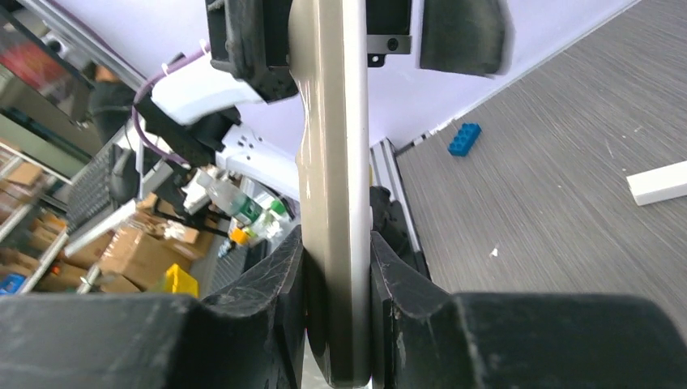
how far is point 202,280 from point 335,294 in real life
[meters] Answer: 3.243
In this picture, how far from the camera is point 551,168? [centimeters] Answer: 50.6
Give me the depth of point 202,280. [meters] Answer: 3.016
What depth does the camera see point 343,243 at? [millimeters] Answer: 98
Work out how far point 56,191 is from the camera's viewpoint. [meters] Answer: 3.539
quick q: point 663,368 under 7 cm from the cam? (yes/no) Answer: Yes.
